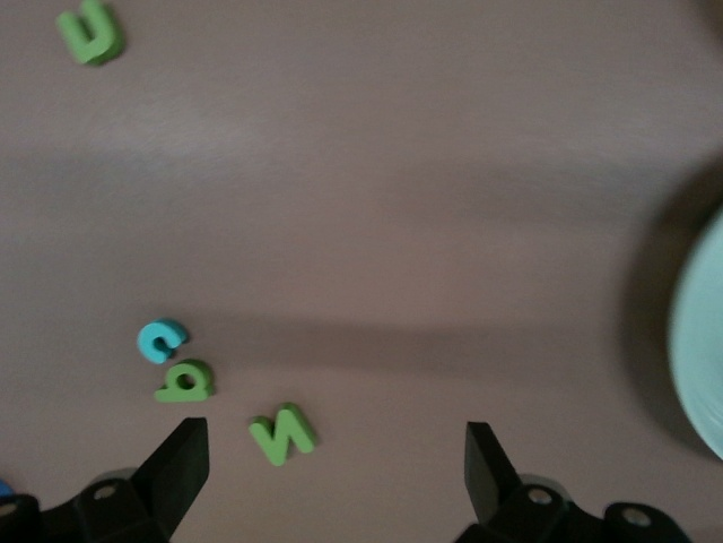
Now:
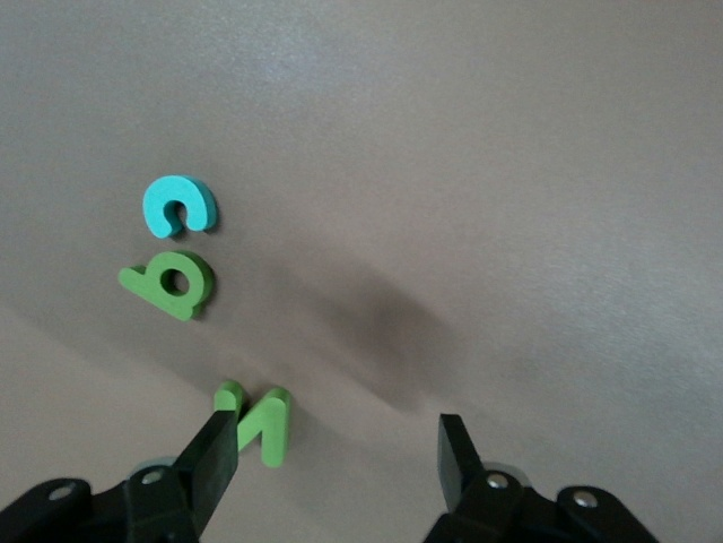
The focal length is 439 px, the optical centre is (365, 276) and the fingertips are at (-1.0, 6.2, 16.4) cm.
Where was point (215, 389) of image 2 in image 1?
[248, 427]
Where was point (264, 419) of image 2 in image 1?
[285, 426]
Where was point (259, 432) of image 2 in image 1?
[288, 436]
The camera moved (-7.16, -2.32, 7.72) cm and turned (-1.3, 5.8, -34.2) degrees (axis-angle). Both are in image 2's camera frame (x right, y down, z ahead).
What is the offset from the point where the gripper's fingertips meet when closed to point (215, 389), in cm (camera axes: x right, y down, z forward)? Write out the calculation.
Match in image 1: (248, 427)
Lens distortion: small
Without the rotation = (248, 427) rotated by (1.3, -5.8, 34.2) degrees = (137, 314)
Disparity in x = 137 − 215 = -78 px
Pixels from centre = 137 − 365 = -228 px
Depth = (focal length × move right − pixels from centre × move ahead) ÷ disparity = (439 × (-7.16) − (-228) × 7.72) ÷ (-78) = (-3143.24 − (-1760.16)) ÷ (-78) = -1383.08 ÷ (-78) = 17.7 cm
Right of the camera = (x − centre x) × depth ÷ focal length = (215 − 365) × 17.7 ÷ 439 = -6.0 cm
Down from the camera = (y − centre y) × depth ÷ focal length = (389 − 276) × 17.7 ÷ 439 = 4.6 cm
From the fingertips = (right, down, depth) − fingertips = (-6.0, 4.6, 17.7) − (-1.0, 6.2, 16.4) = (-5.0, -1.6, 1.3) cm
Would closing now pinch that exact spot? no
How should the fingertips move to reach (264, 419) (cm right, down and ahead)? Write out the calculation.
Match in image 1: (285, 426)
Lens distortion: small
Without the rotation = (285, 426) rotated by (1.3, -5.8, 34.2) degrees = (171, 335)
Disparity in x = 171 − 264 = -93 px
Pixels from centre = 171 − 365 = -194 px
Depth = (focal length × move right − pixels from centre × move ahead) ÷ disparity = (439 × (-7.16) − (-194) × 7.72) ÷ (-93) = (-3143.24 − (-1497.68)) ÷ (-93) = -1645.56 ÷ (-93) = 17.7 cm
Right of the camera = (x − centre x) × depth ÷ focal length = (264 − 365) × 17.7 ÷ 439 = -4.1 cm
Down from the camera = (y − centre y) × depth ÷ focal length = (419 − 276) × 17.7 ÷ 439 = 5.8 cm
From the fingertips = (right, down, depth) − fingertips = (-4.1, 5.8, 17.7) − (-1.0, 6.2, 16.4) = (-3.1, -0.4, 1.3) cm
Would closing now pinch that exact spot? maybe
